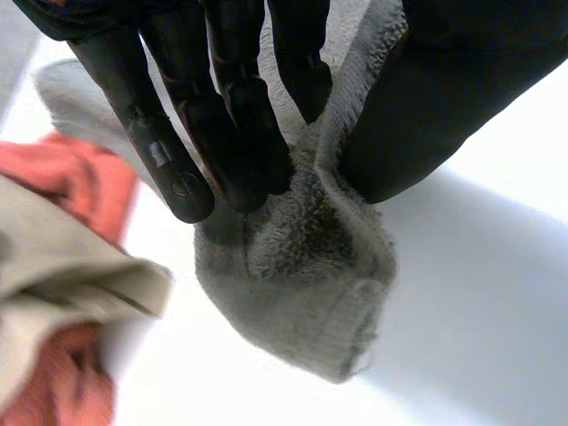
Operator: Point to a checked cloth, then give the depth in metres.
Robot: Not in view.
Operator: Compute the depth of the orange cloth in camera coordinates. Use metres. Just the number.
Robot: 0.30
